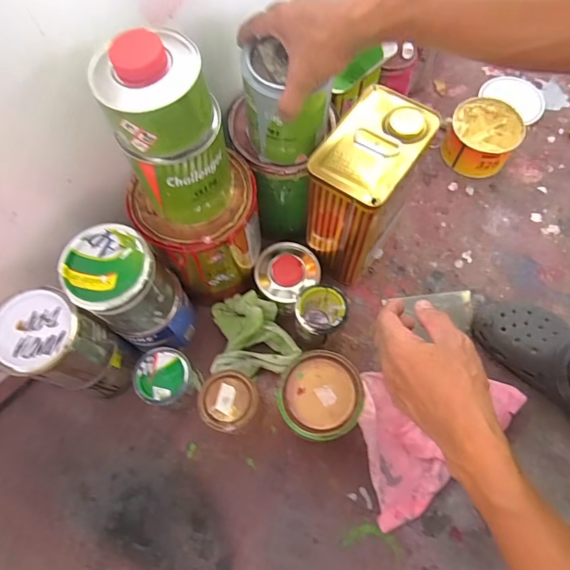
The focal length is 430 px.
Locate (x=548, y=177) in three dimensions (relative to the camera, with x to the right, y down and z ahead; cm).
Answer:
(48.5, -19.9, 79.5)

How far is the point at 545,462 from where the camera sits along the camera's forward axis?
2.023ft

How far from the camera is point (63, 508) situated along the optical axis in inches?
23.92

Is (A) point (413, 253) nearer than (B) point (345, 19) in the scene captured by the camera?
No

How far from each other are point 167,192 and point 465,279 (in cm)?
51.1

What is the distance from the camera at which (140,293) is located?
1.557ft

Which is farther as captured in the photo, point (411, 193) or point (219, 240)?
point (411, 193)

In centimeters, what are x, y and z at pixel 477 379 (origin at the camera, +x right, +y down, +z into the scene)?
(15.6, 7.6, 34.8)

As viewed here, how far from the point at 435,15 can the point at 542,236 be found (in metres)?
0.546

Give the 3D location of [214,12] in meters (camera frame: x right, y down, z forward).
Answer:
(-0.083, -0.321, 0.508)

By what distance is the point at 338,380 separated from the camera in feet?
1.750

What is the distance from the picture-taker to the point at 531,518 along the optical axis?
0.289 metres

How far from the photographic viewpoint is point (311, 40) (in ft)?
1.341

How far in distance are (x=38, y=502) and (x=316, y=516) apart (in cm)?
39.2

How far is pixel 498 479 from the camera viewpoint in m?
0.305

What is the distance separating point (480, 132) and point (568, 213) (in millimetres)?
216

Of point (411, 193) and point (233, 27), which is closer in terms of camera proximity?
point (233, 27)

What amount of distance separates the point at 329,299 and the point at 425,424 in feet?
0.878

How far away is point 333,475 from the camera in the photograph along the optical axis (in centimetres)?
62.2

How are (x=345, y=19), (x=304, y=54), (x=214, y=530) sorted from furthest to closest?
1. (x=214, y=530)
2. (x=304, y=54)
3. (x=345, y=19)

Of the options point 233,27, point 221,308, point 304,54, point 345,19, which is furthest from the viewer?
point 221,308

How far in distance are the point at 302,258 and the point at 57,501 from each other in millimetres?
499

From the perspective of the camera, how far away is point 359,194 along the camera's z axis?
0.500 metres
